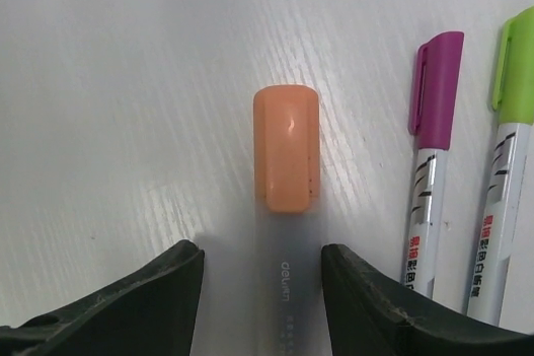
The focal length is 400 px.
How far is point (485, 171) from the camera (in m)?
0.146
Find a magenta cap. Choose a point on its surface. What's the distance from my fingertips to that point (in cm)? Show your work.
Where the fingertips would meet: at (260, 250), depth ≈ 14.9 cm
Magenta cap: at (439, 56), depth ≈ 13.8 cm
Forward = object depth - fingertip depth = 13.8 - 14.9 = -1.1 cm
Right of the fingertips ≈ 6.3 cm
Down from the fingertips ≈ -6.9 cm
Total distance = √(forward² + right² + down²) = √((-1.1)² + 6.3² + (-6.9)²) = 9.4 cm
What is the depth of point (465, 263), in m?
0.147
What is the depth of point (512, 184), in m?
0.137
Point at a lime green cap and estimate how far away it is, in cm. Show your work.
Position in the image: (527, 31)
Edges: (509, 121), (531, 7)
Size in pixels = √((531 - 509)² + (121 - 7)²) = 116 px
Physical size ≈ 4.0 cm
Depth = focal length · physical size / size in pixels = 400 · 4.0 / 116 = 13.8 cm
